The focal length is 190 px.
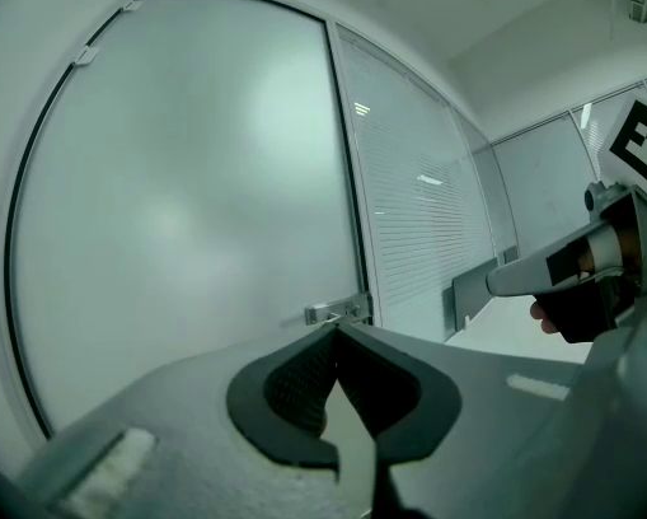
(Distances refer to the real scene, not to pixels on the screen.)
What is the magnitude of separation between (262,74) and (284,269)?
570mm

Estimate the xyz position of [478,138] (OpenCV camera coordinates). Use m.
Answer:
(1.663, -1.245, 1.430)

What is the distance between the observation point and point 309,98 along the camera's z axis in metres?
0.48

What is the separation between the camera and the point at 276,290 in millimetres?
408

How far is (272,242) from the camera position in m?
0.41

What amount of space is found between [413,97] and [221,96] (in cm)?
106.9

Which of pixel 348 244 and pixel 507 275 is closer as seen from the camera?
pixel 507 275

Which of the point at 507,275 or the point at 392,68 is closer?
the point at 507,275

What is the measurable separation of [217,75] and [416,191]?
0.79 meters

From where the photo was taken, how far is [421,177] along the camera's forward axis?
0.72 meters

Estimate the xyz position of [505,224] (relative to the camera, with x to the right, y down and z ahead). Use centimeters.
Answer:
(179.6, -28.6, 143.1)

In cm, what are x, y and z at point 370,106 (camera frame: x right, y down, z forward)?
(18.6, -60.6, 60.4)

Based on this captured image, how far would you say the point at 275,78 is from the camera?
42.0 cm

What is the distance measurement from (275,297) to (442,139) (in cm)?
127.0

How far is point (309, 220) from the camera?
457 mm

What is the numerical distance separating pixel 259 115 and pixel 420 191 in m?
0.65

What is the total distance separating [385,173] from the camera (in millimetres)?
603

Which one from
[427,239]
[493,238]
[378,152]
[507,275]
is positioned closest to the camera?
[507,275]

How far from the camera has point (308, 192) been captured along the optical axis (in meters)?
0.46

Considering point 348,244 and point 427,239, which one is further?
point 427,239

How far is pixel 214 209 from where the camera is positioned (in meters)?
0.35

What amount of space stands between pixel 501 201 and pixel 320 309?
225.0 cm

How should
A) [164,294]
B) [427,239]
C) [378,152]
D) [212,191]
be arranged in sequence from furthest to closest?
1. [427,239]
2. [378,152]
3. [212,191]
4. [164,294]
